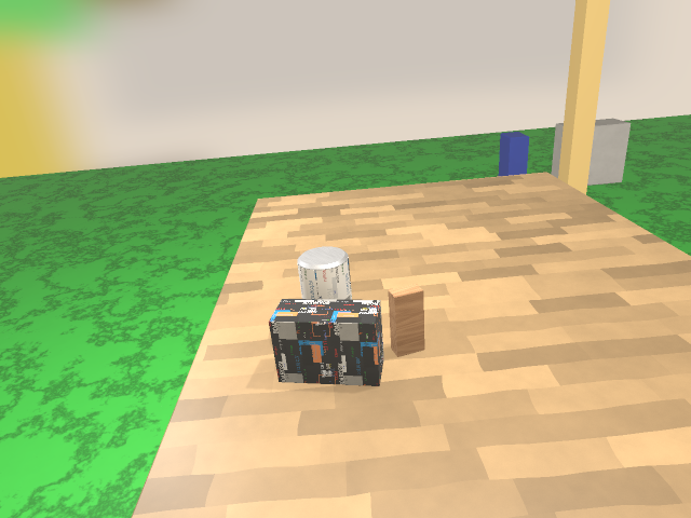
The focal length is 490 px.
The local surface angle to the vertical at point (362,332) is 0°.
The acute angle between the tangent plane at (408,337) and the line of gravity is 0°.
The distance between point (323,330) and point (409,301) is 0.115 m.
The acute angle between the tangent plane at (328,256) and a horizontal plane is 0°.
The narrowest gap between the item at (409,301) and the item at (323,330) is 0.017 m.
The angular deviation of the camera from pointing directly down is 66°.
